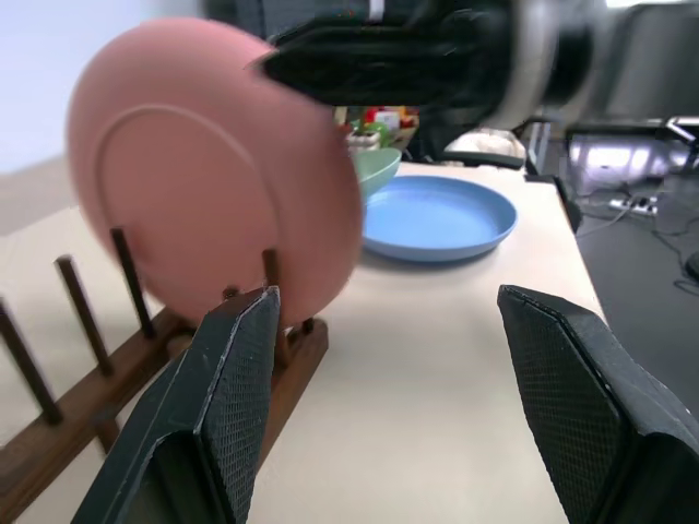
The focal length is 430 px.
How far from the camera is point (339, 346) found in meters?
0.32

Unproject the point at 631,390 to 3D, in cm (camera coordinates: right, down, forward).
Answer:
(4.1, 1.9, 6.2)

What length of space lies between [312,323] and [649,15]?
245 mm

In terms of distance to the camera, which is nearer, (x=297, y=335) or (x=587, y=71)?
(x=587, y=71)

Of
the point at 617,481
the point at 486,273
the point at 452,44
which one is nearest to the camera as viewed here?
the point at 617,481

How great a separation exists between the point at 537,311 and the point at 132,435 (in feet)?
0.24

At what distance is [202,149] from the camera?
21.6 cm

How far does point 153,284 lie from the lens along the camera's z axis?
28.5 centimetres

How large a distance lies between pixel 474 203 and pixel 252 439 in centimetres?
49.3

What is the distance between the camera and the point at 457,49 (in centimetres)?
17.4

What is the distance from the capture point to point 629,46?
187mm

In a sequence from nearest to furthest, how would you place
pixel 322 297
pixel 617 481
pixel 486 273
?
pixel 617 481
pixel 322 297
pixel 486 273

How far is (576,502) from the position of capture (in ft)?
0.23

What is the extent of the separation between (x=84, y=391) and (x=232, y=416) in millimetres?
241

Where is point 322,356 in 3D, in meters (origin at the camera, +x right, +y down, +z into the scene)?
(-0.021, 0.068, 0.313)

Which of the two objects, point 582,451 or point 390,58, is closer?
point 582,451

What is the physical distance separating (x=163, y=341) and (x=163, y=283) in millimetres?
43

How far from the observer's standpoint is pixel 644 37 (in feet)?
0.61

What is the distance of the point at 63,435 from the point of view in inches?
9.05

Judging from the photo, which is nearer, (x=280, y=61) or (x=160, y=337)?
(x=280, y=61)

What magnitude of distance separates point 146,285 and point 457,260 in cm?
28.6

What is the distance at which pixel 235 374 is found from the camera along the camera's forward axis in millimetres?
71

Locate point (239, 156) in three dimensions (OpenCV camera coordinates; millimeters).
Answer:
(-55, -53, 212)
